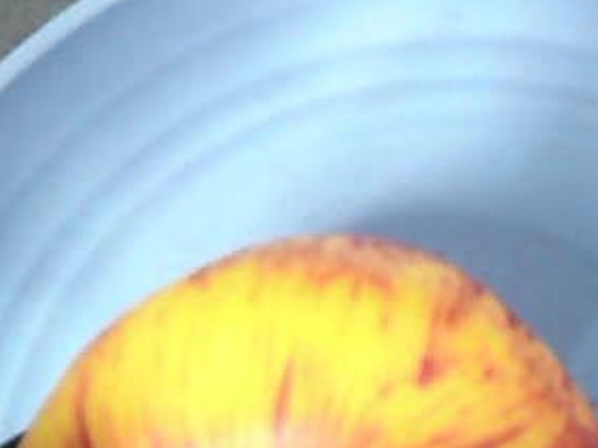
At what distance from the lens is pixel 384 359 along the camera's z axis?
0.279 ft

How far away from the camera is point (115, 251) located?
0.537 feet

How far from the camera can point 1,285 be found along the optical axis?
16.6 centimetres

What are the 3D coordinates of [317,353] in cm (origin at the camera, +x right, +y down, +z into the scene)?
(0.2, 1.2, 8.5)

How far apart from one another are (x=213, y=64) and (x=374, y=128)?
1.16 inches

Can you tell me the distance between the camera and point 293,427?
8.2cm

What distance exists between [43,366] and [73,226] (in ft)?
0.08

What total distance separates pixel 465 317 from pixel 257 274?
21 millimetres

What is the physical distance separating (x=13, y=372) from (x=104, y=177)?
0.04m

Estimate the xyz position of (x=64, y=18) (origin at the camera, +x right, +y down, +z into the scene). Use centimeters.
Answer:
(-3.9, -3.4, 16.3)

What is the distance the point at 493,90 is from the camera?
156mm

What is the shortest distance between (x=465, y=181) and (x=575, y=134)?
1.9cm

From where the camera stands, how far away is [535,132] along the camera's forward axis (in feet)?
0.51

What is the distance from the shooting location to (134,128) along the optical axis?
164 millimetres

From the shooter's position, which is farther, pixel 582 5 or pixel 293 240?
pixel 582 5

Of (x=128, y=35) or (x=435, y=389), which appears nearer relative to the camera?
(x=435, y=389)

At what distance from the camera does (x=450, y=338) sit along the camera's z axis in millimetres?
88

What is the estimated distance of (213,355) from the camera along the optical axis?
87mm

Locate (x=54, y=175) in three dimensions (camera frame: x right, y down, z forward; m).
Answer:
(-0.042, -0.008, 0.166)

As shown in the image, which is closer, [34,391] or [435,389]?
[435,389]

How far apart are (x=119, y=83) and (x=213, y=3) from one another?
0.02 metres
